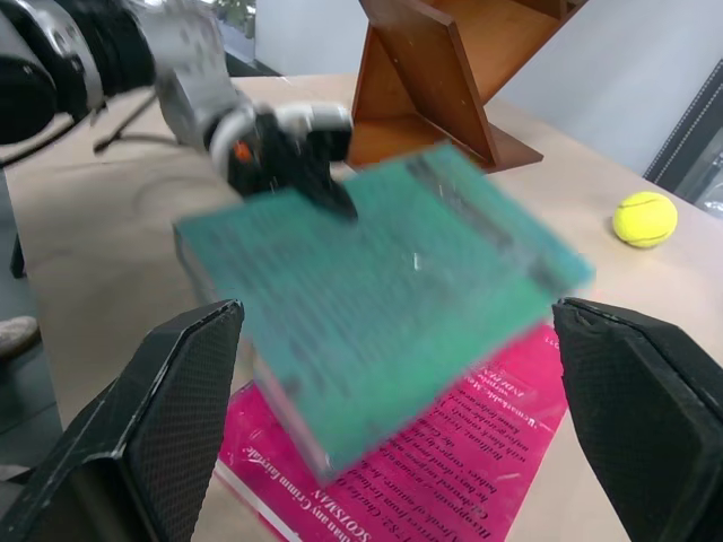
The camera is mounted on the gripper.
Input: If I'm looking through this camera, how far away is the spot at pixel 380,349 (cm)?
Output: Roughly 23.0 cm.
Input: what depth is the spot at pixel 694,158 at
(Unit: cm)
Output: Roughly 71.3 cm.
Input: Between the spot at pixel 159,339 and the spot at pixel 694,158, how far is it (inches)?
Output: Roughly 34.8 in.
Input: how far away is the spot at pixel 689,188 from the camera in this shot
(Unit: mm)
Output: Roughly 742 mm.
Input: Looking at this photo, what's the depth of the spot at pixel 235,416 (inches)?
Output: Roughly 9.2 in.
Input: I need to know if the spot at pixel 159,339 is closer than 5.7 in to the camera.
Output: Yes.
